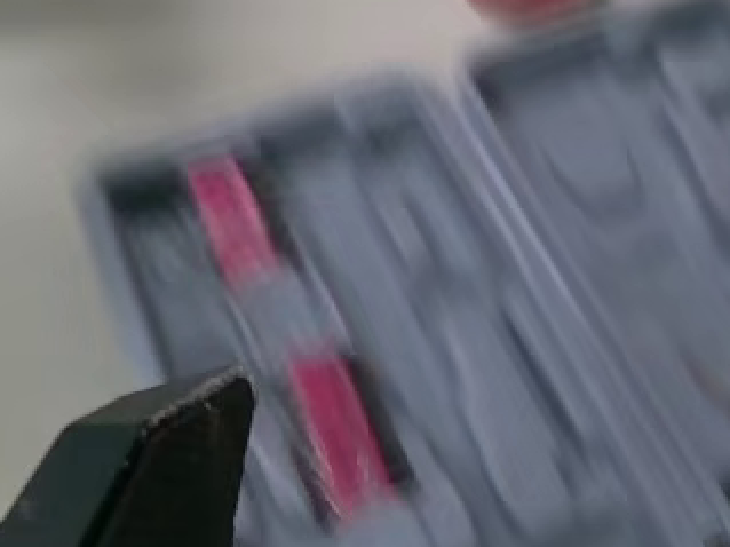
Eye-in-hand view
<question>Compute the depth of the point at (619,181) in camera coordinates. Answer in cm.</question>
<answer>Approximately 29.3 cm.</answer>
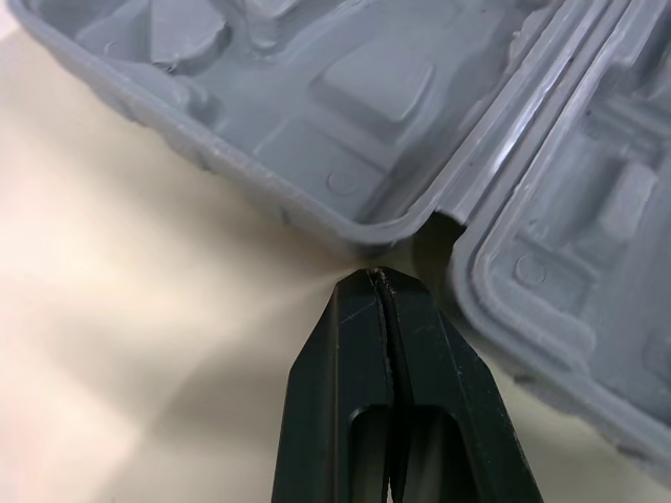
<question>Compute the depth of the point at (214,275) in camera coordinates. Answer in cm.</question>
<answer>Approximately 9.6 cm.</answer>
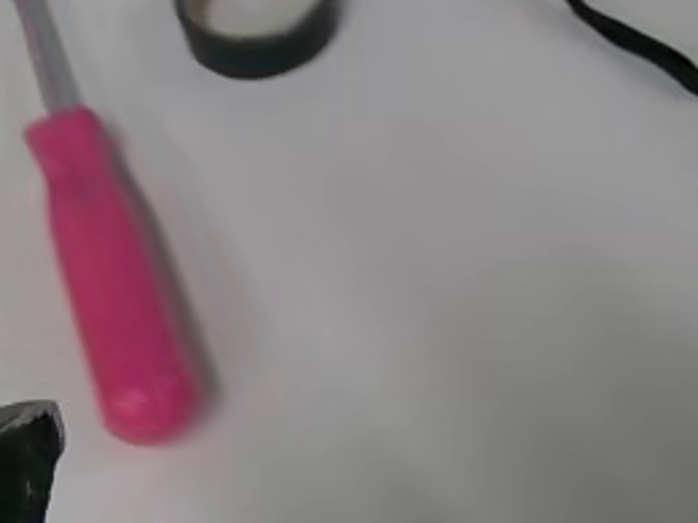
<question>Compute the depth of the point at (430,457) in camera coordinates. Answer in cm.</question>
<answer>Approximately 21.2 cm.</answer>
